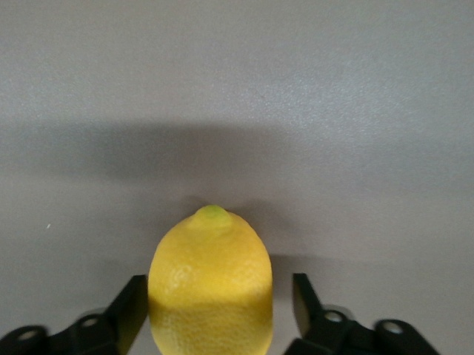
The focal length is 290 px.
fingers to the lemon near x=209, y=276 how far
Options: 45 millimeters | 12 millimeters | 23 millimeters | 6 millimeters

45 millimeters

